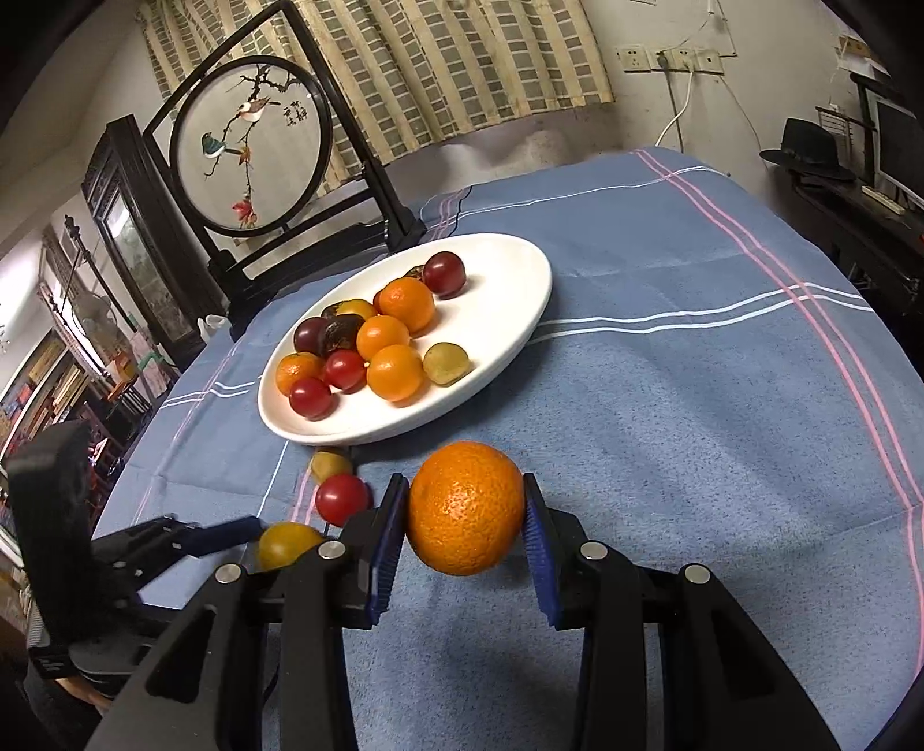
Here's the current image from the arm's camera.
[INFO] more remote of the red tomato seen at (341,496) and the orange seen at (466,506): red tomato
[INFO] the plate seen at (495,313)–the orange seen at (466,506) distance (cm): 19
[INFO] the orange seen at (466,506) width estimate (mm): 35
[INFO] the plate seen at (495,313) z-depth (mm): 262
